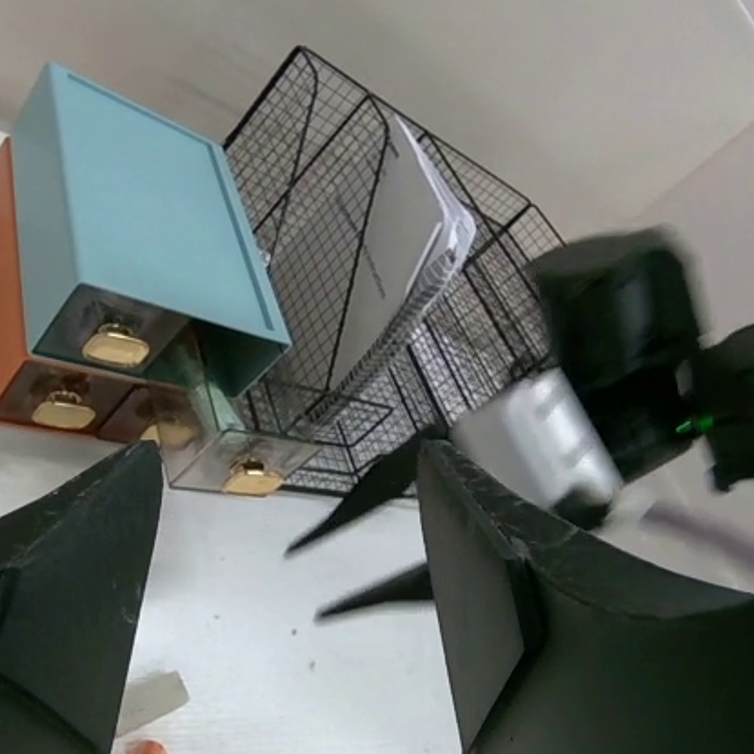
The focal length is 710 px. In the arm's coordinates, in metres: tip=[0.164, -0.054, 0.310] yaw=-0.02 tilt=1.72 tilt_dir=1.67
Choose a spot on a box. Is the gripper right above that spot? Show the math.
Box: pixel (138, 248)
Where the gripper would land: left of the image
Offset right in the image ≈ -0.008 m (as if seen from straight overhead; perspective puts the point's pixel right of the landing spot)
Offset up in the image ≈ 0.300 m
Image right, in the arm's axes = (cos(yaw), sin(yaw)) = (cos(-0.02), sin(-0.02)) = (1.000, -0.020)
Image up, in the arm's axes = (-sin(yaw), cos(yaw)) = (0.020, 1.000)
Move = offset right × image right + offset up × image up = -0.008 × (1.000, -0.020) + 0.300 × (0.020, 1.000) = (-0.002, 0.300) m
New position = tip + move = (0.164, -0.054) + (-0.002, 0.300) = (0.162, 0.246) m
Distance to move = √((-0.002)² + 0.300²) = 0.300 m
Lined up (within 0.02 m)? 0.300 ≥ 0.02, so no
